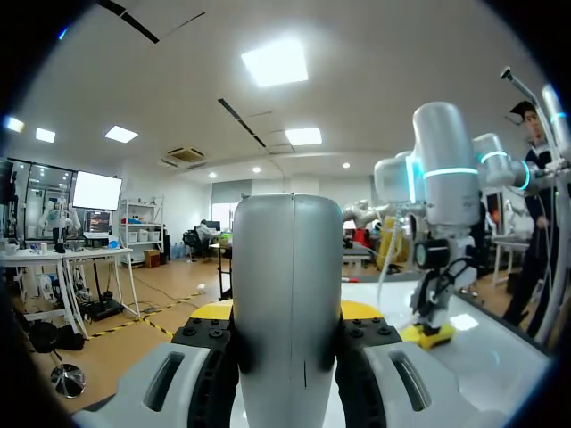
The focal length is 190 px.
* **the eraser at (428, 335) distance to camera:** 0.2 m
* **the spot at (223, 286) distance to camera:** 2.7 m
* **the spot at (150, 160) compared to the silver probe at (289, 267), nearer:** the silver probe at (289, 267)
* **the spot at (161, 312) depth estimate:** 1.6 m
